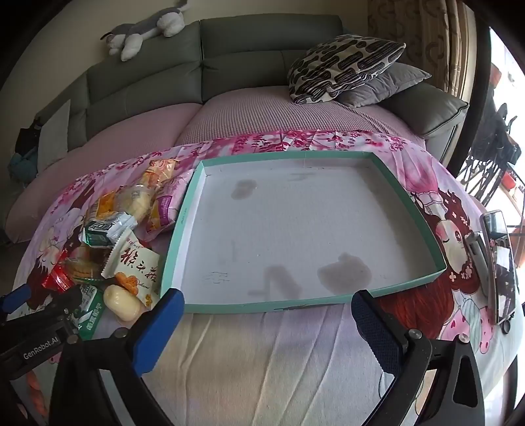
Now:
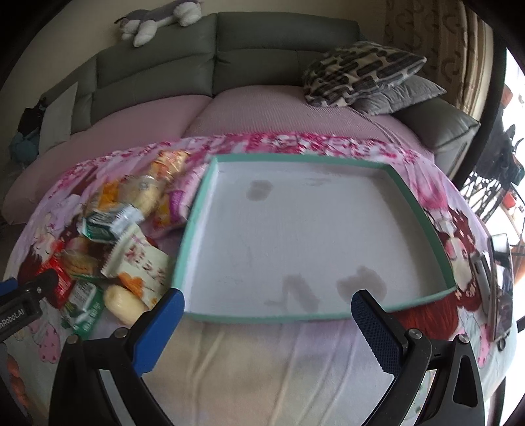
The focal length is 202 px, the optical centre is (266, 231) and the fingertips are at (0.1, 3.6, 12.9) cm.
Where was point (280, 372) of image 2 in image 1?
[264, 359]
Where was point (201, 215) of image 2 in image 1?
[188, 216]
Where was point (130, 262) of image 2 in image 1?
[125, 263]
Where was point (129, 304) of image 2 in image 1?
[126, 301]
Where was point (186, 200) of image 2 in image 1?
[174, 203]
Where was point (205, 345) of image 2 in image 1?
[194, 335]
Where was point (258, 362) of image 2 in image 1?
[242, 349]
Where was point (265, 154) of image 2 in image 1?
[250, 155]
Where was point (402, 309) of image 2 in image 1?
[389, 293]
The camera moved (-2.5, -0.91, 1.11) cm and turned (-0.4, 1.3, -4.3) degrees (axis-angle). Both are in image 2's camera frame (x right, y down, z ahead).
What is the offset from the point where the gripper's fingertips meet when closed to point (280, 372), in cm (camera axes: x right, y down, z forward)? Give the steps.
Match in image 1: (264, 359)
Lens distortion: too large to triangulate
Depth by eye ≈ 13.8 cm
Right of the camera ≈ 1.2 cm
Down from the camera ≈ 11.7 cm
Offset = (right, down, depth) − fingertips = (1.2, 11.7, 13.8) − (0.1, 3.6, 12.9) = (1.1, 8.1, 0.9) cm
If I closed now, would that point be between the fingertips? no
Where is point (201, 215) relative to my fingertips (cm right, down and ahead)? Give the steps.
Match in image 1: (188, 216)
Lens distortion: too large to triangulate
Depth by eye ≈ 23.2 cm
Right of the camera ≈ -7.8 cm
Down from the camera ≈ -1.9 cm
Offset = (right, down, depth) − fingertips = (-7.8, -1.9, 23.2) − (0.1, 3.6, 12.9) = (-7.9, -5.5, 10.3) cm
If I closed now, would that point be between the fingertips? no
